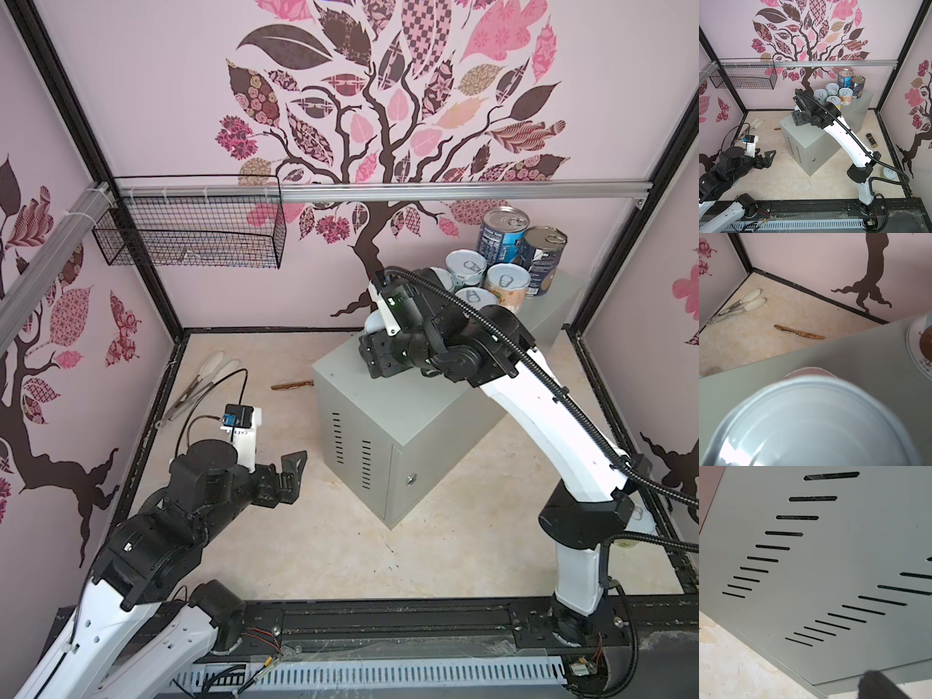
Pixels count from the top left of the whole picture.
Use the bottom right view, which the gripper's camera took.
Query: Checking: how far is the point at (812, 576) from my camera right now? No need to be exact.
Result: 24 cm
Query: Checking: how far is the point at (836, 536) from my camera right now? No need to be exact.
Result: 20 cm
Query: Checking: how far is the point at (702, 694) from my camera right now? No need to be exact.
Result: 34 cm
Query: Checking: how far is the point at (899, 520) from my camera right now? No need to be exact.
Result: 18 cm
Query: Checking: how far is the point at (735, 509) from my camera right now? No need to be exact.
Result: 21 cm
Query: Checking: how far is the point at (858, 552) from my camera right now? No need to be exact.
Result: 20 cm
